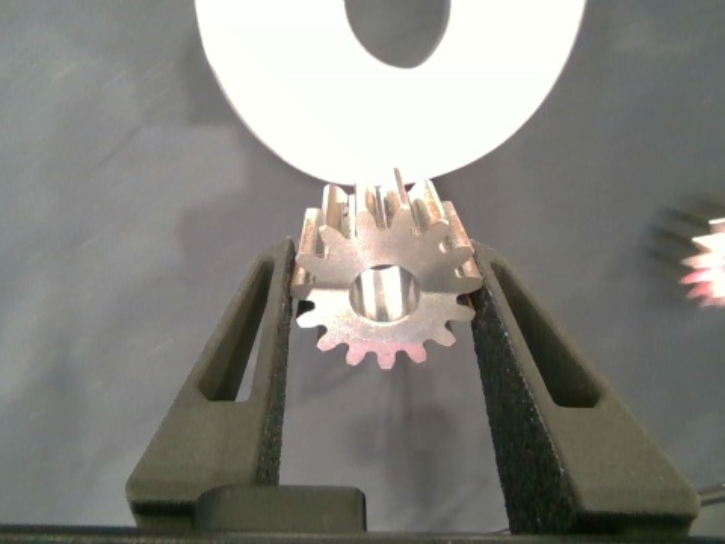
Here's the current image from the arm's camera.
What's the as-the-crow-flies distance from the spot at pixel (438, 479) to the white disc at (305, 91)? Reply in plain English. 228 millimetres
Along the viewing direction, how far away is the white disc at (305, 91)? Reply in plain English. I'd say 188 millimetres.
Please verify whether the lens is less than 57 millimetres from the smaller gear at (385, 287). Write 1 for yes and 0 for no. 0
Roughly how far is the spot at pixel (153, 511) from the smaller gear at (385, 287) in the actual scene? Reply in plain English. approx 69 millimetres
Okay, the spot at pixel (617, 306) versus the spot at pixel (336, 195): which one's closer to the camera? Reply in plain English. Going with the spot at pixel (336, 195).
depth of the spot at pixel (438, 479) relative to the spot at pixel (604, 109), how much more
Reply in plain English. It's 69 millimetres deeper.
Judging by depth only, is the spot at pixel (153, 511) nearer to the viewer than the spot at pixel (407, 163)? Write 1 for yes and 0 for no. 1
